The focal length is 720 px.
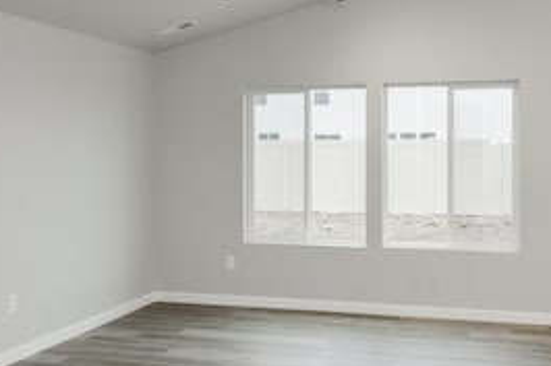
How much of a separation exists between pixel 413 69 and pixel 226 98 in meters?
1.82

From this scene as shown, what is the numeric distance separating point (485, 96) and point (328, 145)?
1.53 m

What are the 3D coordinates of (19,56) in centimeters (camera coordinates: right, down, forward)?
(-190, -94, 523)

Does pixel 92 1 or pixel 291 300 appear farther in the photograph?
pixel 291 300

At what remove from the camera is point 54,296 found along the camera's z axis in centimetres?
573

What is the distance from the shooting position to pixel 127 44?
21.6 feet

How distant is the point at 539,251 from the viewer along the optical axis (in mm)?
6267

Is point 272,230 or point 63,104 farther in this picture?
point 272,230

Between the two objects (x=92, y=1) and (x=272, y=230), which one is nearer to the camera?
(x=92, y=1)

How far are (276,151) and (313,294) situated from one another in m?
1.42

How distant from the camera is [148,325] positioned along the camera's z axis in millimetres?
6275

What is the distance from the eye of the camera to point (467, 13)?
20.7 feet

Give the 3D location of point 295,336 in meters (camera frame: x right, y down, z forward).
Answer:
(0.16, 1.23, 5.92)

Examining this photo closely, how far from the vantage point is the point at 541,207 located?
20.5 feet

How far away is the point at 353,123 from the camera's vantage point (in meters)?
6.80

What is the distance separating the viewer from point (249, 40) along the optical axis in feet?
22.6

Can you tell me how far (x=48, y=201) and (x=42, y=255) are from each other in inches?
16.4

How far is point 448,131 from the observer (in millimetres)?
6576

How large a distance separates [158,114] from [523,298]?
384 cm

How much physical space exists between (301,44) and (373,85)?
31.4 inches

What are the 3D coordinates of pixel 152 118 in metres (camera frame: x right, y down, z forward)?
(-1.25, -0.66, 7.20)
